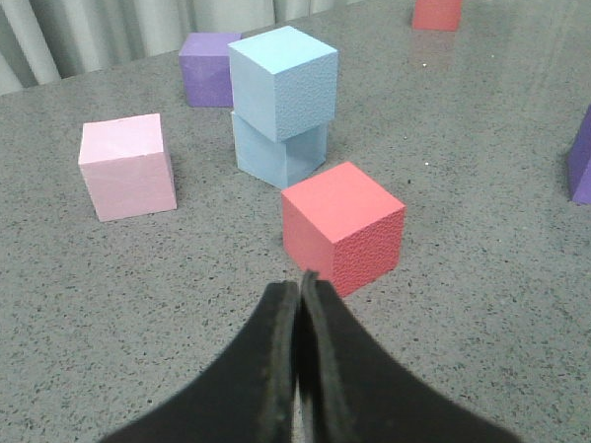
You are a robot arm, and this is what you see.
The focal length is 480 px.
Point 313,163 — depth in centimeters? 43.3 cm.
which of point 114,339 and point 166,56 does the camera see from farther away Point 166,56.
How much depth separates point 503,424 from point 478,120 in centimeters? 22.6 cm.
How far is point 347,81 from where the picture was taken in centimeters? 57.0 cm.
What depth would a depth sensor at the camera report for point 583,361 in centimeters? 29.8 cm.
